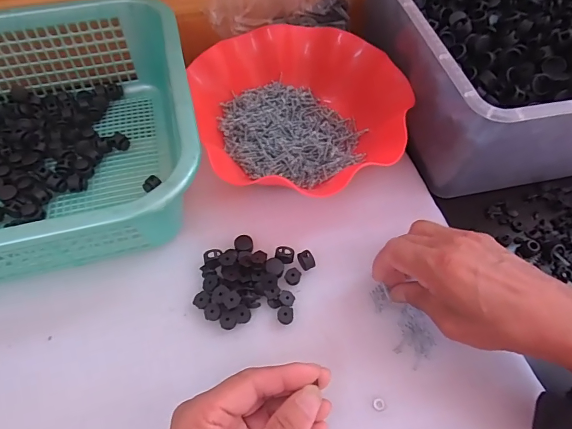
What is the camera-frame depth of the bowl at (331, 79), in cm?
40.5
